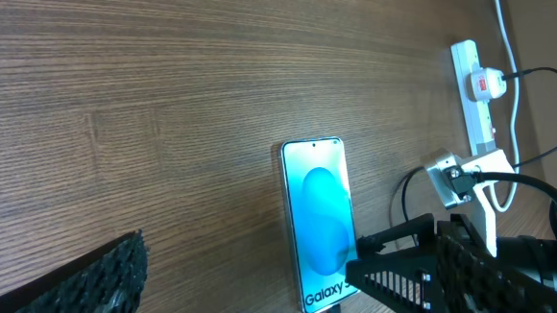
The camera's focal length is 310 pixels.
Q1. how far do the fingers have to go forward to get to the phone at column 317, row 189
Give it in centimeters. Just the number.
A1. 15.9

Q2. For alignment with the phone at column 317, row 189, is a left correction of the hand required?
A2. No.

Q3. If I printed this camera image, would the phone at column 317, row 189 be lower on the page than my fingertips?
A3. No.

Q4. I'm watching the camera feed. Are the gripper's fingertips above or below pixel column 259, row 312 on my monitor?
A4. Above.

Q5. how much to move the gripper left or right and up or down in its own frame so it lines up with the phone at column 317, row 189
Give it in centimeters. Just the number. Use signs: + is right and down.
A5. 1.8, 8.8

